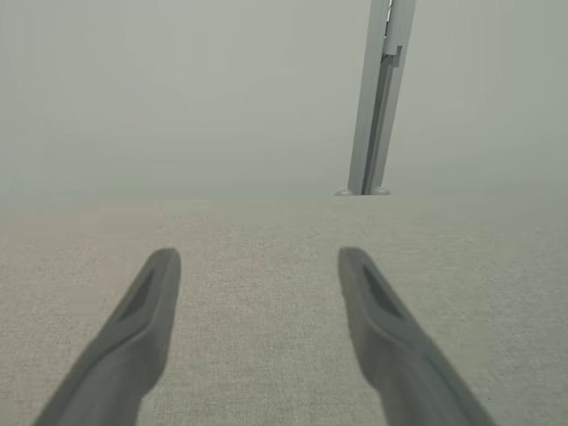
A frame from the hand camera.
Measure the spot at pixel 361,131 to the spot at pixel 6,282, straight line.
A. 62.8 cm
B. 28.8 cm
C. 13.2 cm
A.
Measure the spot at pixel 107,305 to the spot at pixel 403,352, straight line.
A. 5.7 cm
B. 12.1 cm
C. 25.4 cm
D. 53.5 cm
C.
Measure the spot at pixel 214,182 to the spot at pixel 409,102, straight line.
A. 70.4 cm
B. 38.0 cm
B.
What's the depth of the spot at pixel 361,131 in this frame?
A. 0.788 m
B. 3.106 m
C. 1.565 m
A.
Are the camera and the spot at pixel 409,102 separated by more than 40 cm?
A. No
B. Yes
B.
